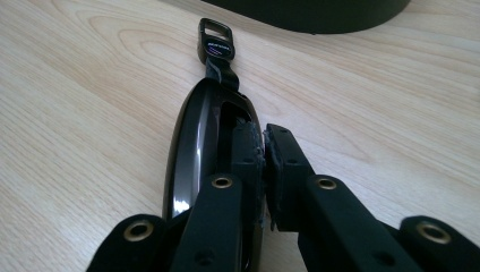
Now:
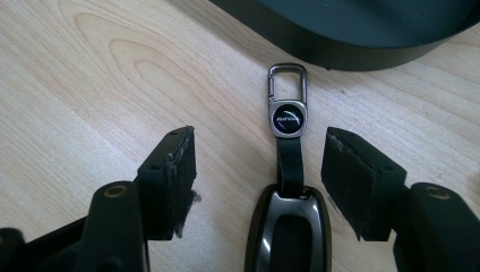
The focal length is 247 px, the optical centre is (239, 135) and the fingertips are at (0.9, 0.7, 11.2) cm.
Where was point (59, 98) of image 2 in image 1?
[62, 72]
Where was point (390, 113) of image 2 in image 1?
[378, 58]
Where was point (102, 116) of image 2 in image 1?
[104, 82]
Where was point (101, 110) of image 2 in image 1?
[103, 78]
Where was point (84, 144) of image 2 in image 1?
[82, 107]
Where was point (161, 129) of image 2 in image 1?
[163, 87]
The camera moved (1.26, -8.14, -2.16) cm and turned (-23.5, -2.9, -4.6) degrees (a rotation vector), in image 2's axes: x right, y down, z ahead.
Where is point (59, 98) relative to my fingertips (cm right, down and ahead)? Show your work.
Same point in image 1: (62, 72)
Lens distortion: small
With the camera's turn undone = (62, 72) rotated by (23.5, 2.9, 4.6) degrees = (53, -69)
Disparity in y = -69 - 98 = -167 px
Pixels from centre = -69 - 135 = -204 px
Depth = (focal length * move down - pixels from centre * move ahead) / disparity = (247 * (-8.14) - (-204) * (-2.16)) / (-167) = (-2010.58 - 440.64) / (-167) = -2451.22 / (-167) = 14.7 cm
Right of the camera = (x - centre x) * depth / focal length = (59 - 239) * 14.7 / 247 = -10.7 cm
Down from the camera = (y - centre y) * depth / focal length = (98 - 135) * 14.7 / 247 = -2.2 cm
From the fingertips = (right, down, depth) - fingertips = (-10.7, -2.2, 14.7) - (0.9, 0.7, 11.2) = (-11.6, -2.9, 3.5) cm
Would closing now pinch that exact spot? no
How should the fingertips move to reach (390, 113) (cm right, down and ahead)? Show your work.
Same point in image 1: (378, 58)
Lens distortion: small
With the camera's turn undone = (378, 58) rotated by (23.5, 2.9, 4.6) degrees = (446, -67)
Disparity in y = -67 - 113 = -180 px
Pixels from centre = -67 - 135 = -202 px
Depth = (focal length * move down - pixels from centre * move ahead) / disparity = (247 * (-8.14) - (-202) * (-2.16)) / (-180) = (-2010.58 - 436.32) / (-180) = -2446.9 / (-180) = 13.6 cm
Right of the camera = (x - centre x) * depth / focal length = (390 - 239) * 13.6 / 247 = 8.3 cm
Down from the camera = (y - centre y) * depth / focal length = (113 - 135) * 13.6 / 247 = -1.2 cm
From the fingertips = (right, down, depth) - fingertips = (8.3, -1.2, 13.6) - (0.9, 0.7, 11.2) = (7.4, -1.9, 2.4) cm
Would closing now pinch that exact spot? no
